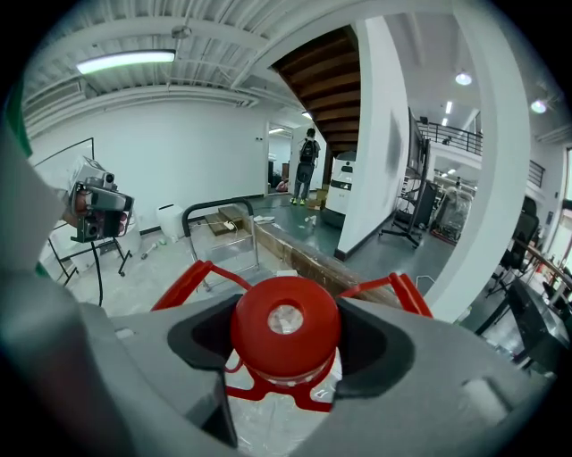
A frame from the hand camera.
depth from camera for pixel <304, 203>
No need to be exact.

Depth: 123 in.

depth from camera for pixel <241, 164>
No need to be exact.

Depth: 112 in.

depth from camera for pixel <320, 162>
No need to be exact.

Depth: 165 in.

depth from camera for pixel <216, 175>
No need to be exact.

Depth: 102 in.

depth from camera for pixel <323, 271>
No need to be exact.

Depth: 46 in.

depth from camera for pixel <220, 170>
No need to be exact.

Depth: 103 in.

